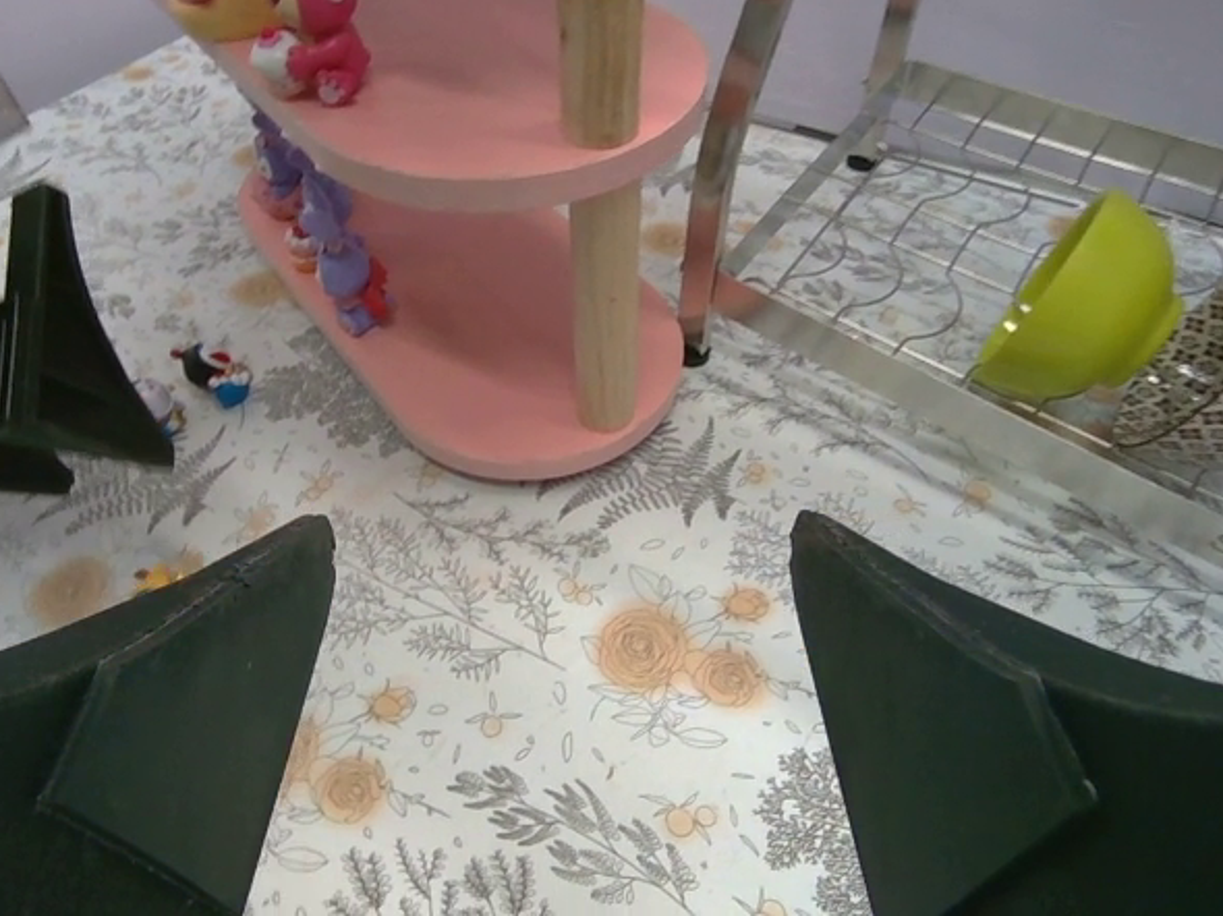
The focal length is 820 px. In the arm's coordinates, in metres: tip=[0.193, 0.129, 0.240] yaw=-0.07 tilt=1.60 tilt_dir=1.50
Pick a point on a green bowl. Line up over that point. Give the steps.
Green bowl: at (1087, 305)
Where the gripper would land: (591, 860)
Gap right in the picture: about 0.230 m
Gap up in the picture: about 0.199 m
Picture right, in the arm's axes = (cos(yaw), sin(yaw)) = (cos(-0.07), sin(-0.07)) = (0.998, -0.070)
Picture up, in the arm's axes = (-sin(yaw), cos(yaw)) = (0.070, 0.998)
Move = gap right * picture right + gap up * picture up = 0.230 * (0.998, -0.070) + 0.199 * (0.070, 0.998) = (0.243, 0.183) m
New position = tip + move = (0.193, 0.129) + (0.243, 0.183) = (0.436, 0.312) m
Distance to move = sqrt(0.243^2 + 0.183^2) = 0.304 m
Lined up already (within 0.02 m)? 0.304 >= 0.02, so no
